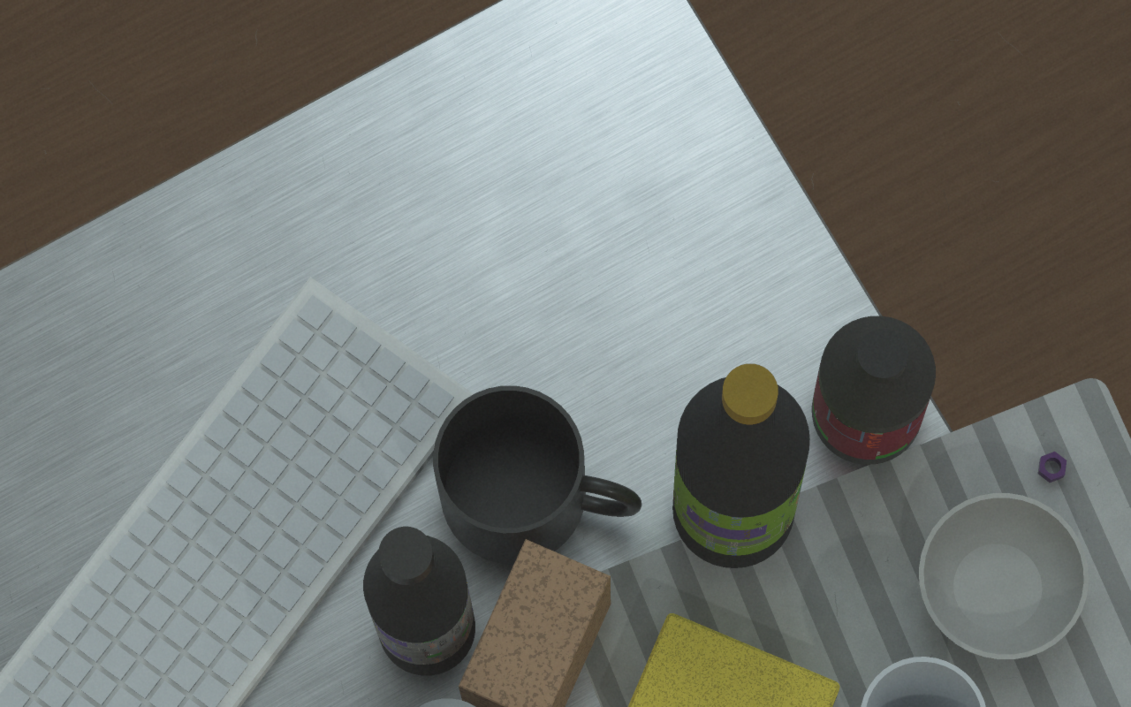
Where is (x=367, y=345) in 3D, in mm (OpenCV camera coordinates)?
(-124, -5, 2264)

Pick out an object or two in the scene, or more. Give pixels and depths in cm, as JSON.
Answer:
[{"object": "nut", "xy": [1055, 459], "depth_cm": 225.0}, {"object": "bowl", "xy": [1003, 576], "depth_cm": 223.4}]

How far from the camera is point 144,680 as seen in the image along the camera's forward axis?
7.260ft

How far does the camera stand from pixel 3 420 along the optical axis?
2.273 meters

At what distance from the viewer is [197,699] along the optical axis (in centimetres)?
221.2

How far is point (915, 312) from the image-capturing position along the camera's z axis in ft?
10.453

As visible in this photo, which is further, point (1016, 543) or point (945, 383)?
point (945, 383)

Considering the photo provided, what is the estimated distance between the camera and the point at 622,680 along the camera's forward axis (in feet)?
7.302

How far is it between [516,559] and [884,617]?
0.243 meters

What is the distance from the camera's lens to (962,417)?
3.161 metres

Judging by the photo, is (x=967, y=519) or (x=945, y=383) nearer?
(x=967, y=519)

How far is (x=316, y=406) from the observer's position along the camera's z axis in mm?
2258

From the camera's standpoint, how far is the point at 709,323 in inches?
89.85

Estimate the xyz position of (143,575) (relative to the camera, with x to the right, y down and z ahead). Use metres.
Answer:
(-0.259, 0.137, 2.229)

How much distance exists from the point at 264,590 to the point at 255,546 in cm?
2.8

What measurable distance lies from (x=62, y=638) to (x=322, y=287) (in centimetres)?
27.2

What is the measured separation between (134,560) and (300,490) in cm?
11.1

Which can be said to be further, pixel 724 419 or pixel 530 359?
pixel 530 359
